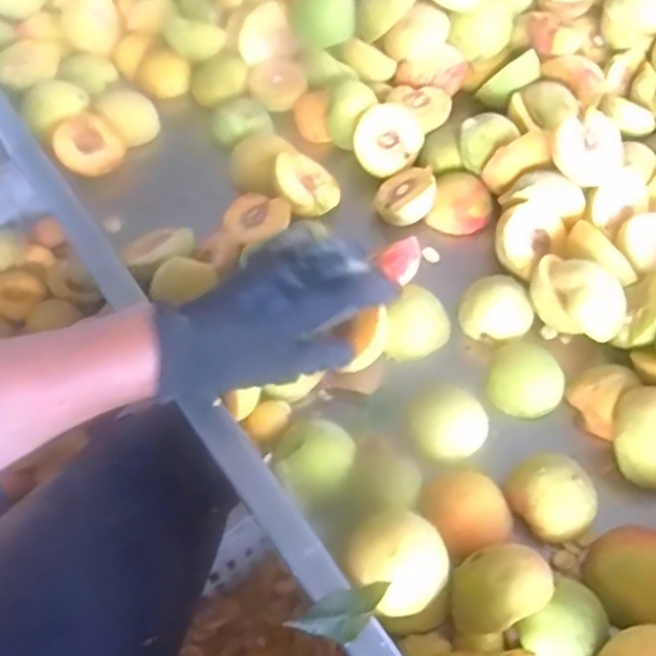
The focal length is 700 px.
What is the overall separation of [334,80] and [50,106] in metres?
0.26

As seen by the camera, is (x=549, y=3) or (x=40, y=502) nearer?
(x=40, y=502)

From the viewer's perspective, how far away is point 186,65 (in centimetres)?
67.4

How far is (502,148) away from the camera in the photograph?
58.2cm

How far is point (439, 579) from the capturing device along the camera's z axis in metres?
0.38

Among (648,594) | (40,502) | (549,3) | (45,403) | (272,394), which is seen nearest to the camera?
(45,403)

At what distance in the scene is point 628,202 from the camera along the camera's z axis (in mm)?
563

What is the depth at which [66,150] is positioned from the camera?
24.05 inches

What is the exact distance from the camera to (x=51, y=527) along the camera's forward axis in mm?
544

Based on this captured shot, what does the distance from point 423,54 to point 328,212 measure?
0.20 metres

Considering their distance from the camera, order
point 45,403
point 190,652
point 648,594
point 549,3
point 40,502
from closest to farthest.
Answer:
point 45,403 < point 648,594 < point 40,502 < point 190,652 < point 549,3

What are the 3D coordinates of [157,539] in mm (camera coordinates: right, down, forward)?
(-126, 156, 522)

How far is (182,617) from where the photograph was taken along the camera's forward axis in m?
0.50

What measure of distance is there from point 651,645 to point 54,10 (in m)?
0.76

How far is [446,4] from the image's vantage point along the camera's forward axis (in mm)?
648

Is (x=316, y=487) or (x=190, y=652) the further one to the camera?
(x=190, y=652)

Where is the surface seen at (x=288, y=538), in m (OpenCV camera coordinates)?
(-0.022, 0.119, 0.399)

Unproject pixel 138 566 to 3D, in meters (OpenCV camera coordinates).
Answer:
(-0.137, 0.172, 0.512)

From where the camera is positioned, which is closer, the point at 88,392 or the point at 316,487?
the point at 88,392

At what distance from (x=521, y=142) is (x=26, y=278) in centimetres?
57.0

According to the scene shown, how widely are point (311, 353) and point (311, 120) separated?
28.0cm

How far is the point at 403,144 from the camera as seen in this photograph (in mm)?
600

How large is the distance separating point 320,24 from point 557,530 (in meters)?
0.48
